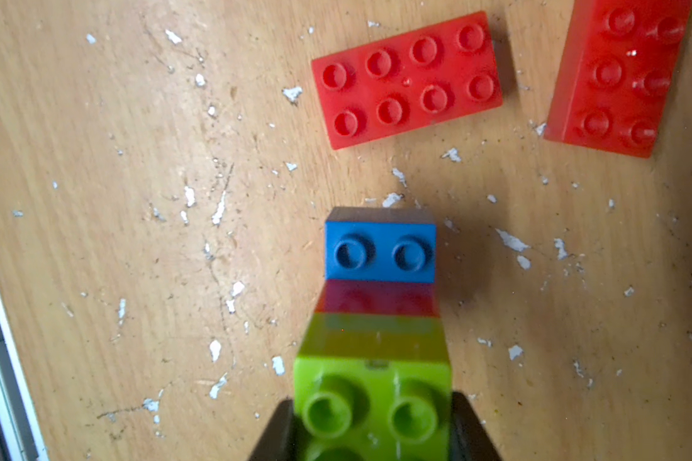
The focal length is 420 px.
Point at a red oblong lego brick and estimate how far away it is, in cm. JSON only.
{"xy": [419, 78], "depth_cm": 14.8}
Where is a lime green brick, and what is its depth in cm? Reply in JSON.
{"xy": [373, 364], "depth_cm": 8.0}
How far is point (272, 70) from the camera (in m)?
0.171
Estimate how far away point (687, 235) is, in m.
0.168
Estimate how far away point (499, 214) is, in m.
0.172
